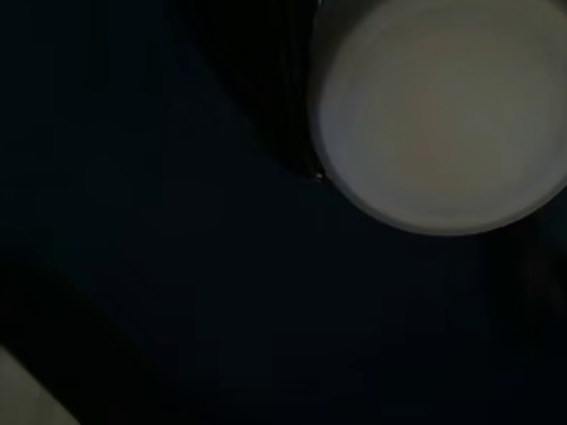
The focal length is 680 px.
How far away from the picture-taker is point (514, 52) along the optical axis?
75 millimetres

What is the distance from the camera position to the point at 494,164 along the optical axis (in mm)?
83

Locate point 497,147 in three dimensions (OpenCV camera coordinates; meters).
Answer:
(0.027, -0.008, 0.081)

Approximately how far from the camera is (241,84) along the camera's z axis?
8.4 centimetres

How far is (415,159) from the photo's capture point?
83mm

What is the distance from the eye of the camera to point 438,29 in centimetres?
7.5

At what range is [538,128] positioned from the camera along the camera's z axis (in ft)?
0.26

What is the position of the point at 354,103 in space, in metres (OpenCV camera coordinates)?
(0.009, -0.013, 0.081)

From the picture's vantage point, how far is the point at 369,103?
8.0 centimetres

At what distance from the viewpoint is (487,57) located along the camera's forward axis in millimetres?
76

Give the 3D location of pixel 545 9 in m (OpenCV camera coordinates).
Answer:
(0.029, -0.022, 0.072)

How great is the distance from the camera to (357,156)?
84 millimetres
